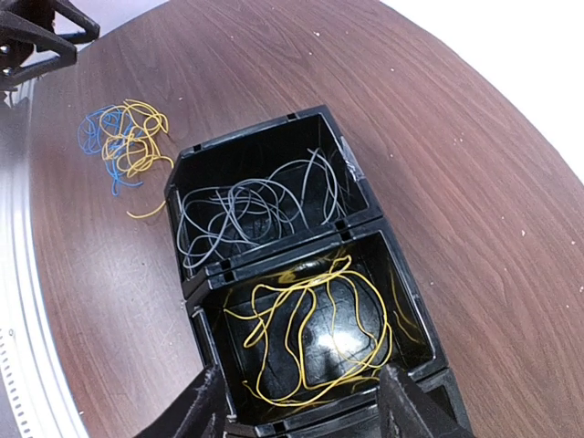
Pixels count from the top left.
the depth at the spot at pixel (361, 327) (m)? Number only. 0.265
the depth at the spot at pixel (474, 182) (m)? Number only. 0.319
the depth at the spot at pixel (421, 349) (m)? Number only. 0.202
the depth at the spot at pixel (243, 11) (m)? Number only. 0.485
